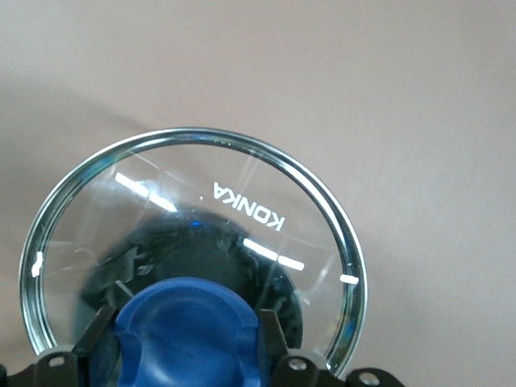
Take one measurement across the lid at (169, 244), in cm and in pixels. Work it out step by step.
True size: about 16.3 cm
Endpoints: (29, 234), (362, 258)
Size in pixels = sqrt((362 - 29)^2 + (258 - 234)^2) = 334 px
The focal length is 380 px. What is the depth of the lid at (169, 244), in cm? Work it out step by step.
Distance = focal length * true size / size in pixels = 380 * 16.3 / 334 = 18.5 cm
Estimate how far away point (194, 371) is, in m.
0.150
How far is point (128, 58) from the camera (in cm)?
32.8
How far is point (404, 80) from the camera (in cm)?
34.6
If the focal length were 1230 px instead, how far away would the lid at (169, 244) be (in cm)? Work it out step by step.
Distance = focal length * true size / size in pixels = 1230 * 16.3 / 334 = 60.0 cm
